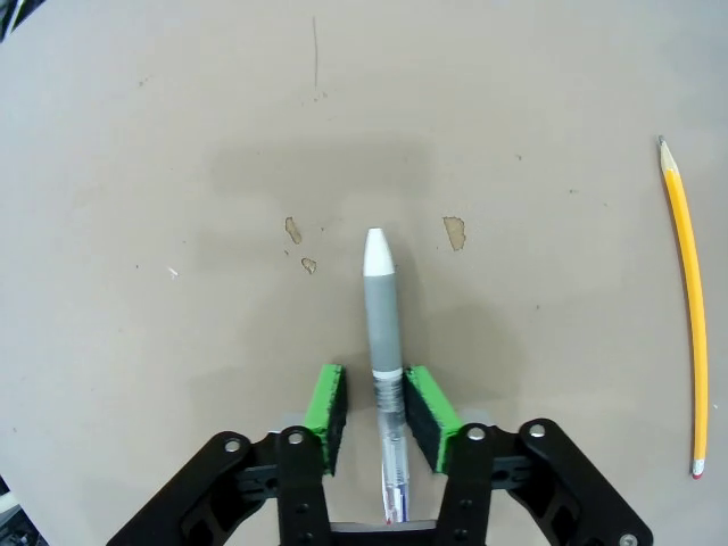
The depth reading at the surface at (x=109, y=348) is seventeen centimetres.
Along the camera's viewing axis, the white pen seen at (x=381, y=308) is fourteen centimetres out.
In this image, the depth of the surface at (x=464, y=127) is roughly fourteen centimetres.
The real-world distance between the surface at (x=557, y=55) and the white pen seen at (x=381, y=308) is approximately twelve centimetres.
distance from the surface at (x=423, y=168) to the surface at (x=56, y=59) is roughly nineteen centimetres
